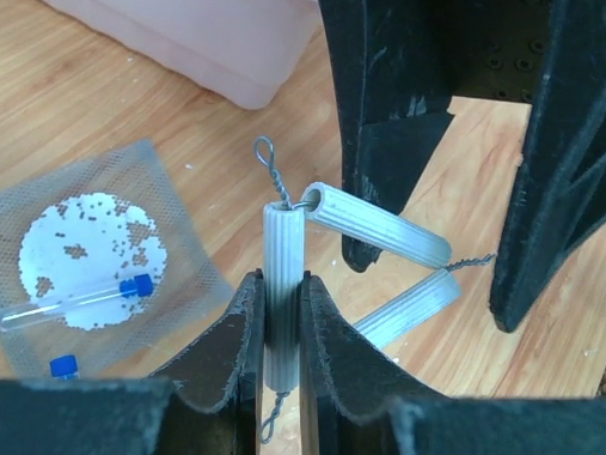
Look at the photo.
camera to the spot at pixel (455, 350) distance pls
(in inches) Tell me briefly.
The spot at pixel (455, 350) sits about 14.3 inches away.

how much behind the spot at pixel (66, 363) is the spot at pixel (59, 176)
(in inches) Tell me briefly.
Around 2.1 inches, I think.

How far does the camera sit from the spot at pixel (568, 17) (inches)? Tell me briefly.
Depth: 4.3 inches.

